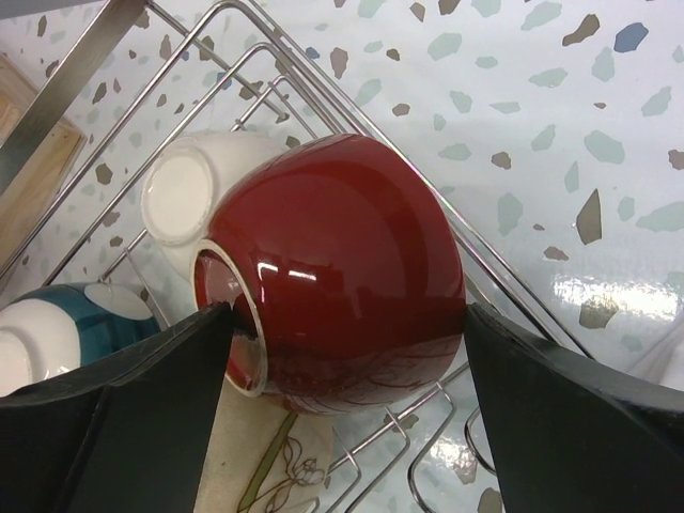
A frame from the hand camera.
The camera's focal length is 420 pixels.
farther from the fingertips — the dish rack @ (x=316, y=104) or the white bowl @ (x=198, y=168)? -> the dish rack
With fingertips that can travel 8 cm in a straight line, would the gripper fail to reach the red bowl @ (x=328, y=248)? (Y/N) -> N
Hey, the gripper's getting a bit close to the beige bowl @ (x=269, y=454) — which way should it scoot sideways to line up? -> left
